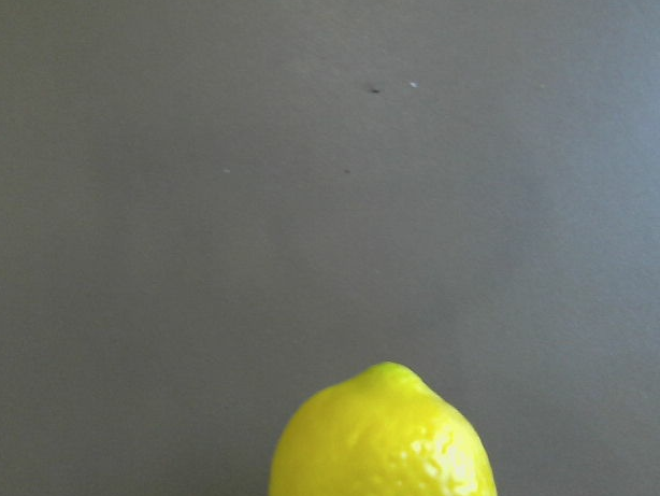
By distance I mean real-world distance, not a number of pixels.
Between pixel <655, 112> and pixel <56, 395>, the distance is 11 inches.
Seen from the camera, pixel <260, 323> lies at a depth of 8 inches.
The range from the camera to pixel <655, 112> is 8 inches.
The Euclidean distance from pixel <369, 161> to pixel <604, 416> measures 5 inches.
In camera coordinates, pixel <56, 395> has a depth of 7 inches.
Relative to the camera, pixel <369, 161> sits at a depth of 8 inches.
